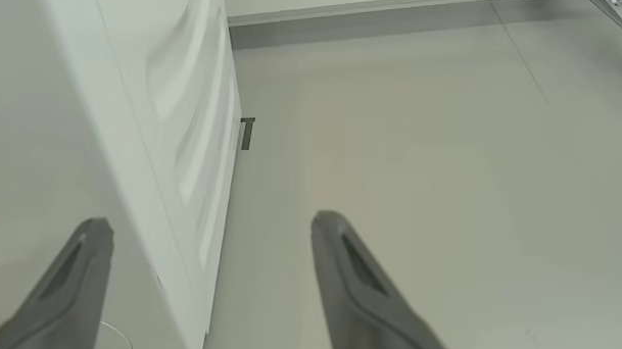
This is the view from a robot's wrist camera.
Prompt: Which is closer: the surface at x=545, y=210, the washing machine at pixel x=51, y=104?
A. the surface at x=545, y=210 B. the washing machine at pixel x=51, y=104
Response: B. the washing machine at pixel x=51, y=104

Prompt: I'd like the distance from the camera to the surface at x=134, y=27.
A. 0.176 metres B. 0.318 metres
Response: B. 0.318 metres

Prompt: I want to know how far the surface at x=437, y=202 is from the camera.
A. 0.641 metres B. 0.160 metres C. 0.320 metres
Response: A. 0.641 metres

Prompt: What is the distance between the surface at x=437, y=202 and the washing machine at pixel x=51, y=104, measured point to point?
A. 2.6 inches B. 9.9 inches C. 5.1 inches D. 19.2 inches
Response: D. 19.2 inches

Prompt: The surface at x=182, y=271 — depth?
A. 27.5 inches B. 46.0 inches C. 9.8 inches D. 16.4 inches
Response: D. 16.4 inches

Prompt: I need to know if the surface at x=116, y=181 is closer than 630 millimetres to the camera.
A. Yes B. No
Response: A. Yes

